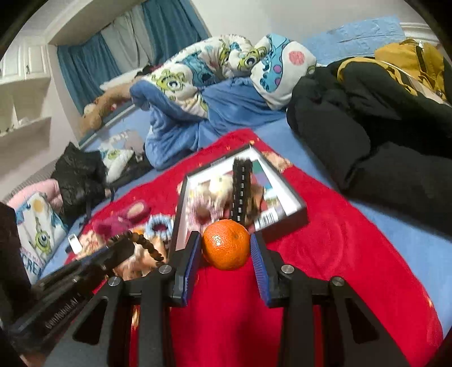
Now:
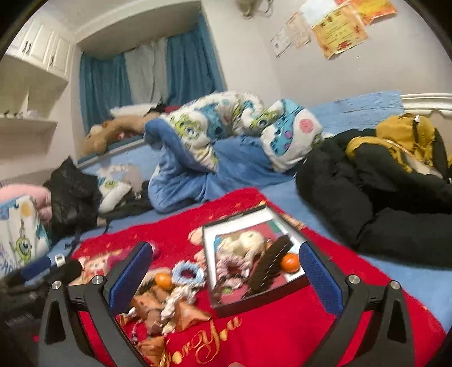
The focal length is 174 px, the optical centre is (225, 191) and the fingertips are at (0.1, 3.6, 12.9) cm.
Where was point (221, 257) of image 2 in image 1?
[187, 207]
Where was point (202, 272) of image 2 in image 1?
[172, 225]
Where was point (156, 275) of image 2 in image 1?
[133, 233]
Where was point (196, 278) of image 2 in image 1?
[168, 230]
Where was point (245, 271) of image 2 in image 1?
[213, 219]
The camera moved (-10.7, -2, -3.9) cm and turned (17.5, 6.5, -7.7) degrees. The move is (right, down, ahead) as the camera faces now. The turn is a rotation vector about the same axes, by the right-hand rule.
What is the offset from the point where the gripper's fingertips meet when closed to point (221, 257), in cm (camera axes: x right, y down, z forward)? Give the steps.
In image 1: (187, 207)
Lens distortion: small
Without the rotation = (187, 207) rotated by (-17.5, -6.5, 7.7) degrees = (156, 258)
Disparity in x = 156 - 221 = -65 px
Pixels from centre = 156 - 225 = -69 px
Depth = (focal length × move right - pixels from centre × move ahead) / disparity = (174 × (-10.7) - (-69) × (-3.9)) / (-65) = (-1861.8 - 269.1) / (-65) = -2130.9 / (-65) = 32.8 cm
Right of the camera ≈ -0.8 cm
Down from the camera ≈ 13.2 cm
From the fingertips = (right, down, depth) - fingertips = (-0.8, 13.2, 32.8) - (0.1, 3.6, 12.9) = (-0.9, 9.6, 19.9) cm
Would the fingertips close on that exact spot? no
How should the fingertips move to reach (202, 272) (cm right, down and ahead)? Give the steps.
In image 1: (172, 225)
Lens distortion: small
Without the rotation = (172, 225) rotated by (-17.5, -6.5, 7.7) degrees = (133, 278)
Disparity in x = 133 - 202 = -69 px
Pixels from centre = 133 - 225 = -92 px
Depth = (focal length × move right - pixels from centre × move ahead) / disparity = (174 × (-10.7) - (-92) × (-3.9)) / (-69) = (-1861.8 - 358.8) / (-69) = -2220.6 / (-69) = 32.2 cm
Right of the camera ≈ -4.6 cm
Down from the camera ≈ 16.5 cm
From the fingertips = (right, down, depth) - fingertips = (-4.6, 16.5, 32.2) - (0.1, 3.6, 12.9) = (-4.7, 12.9, 19.3) cm
Would the fingertips close on that exact spot? no
